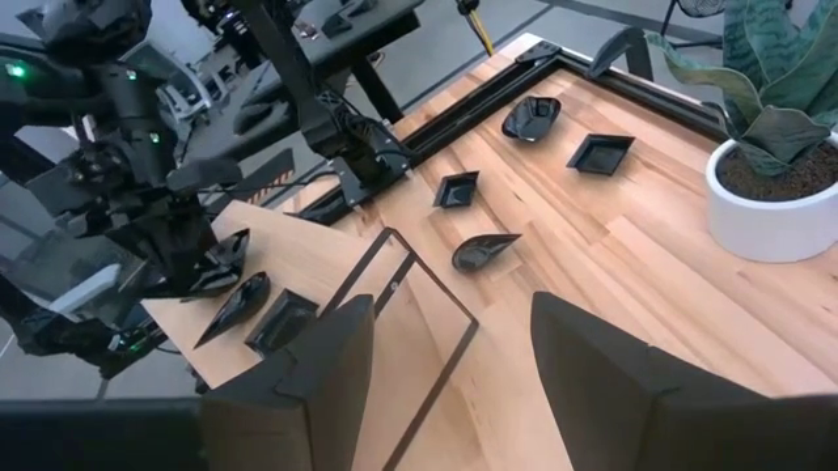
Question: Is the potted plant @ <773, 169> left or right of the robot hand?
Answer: right

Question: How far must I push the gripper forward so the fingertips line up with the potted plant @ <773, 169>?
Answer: 23.3 cm

